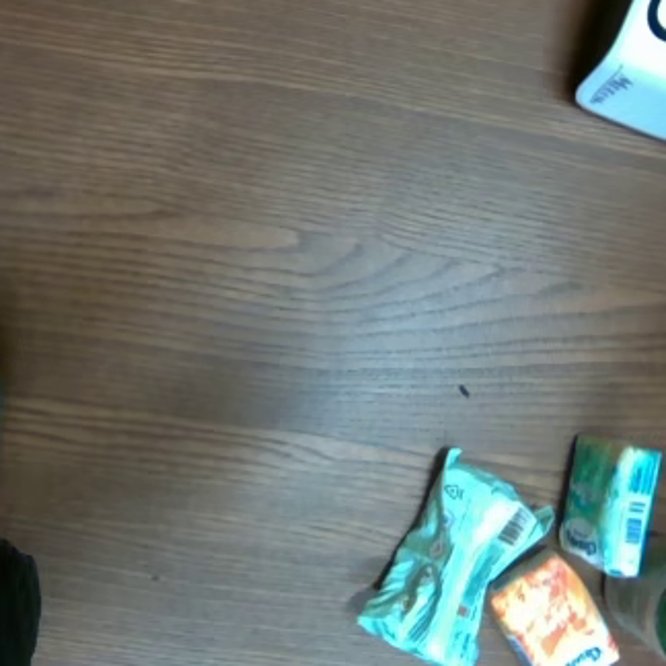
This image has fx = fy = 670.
* **lateral move to align with the pale green plastic packet seen at (479,525):** Right: 7.8 centimetres
* **fingertip-to-orange packet seen at (543,609) lateral offset:** Right: 11.9 centimetres
* **side shift to align with the black barcode seen at (521,519):** Right: 10.4 centimetres
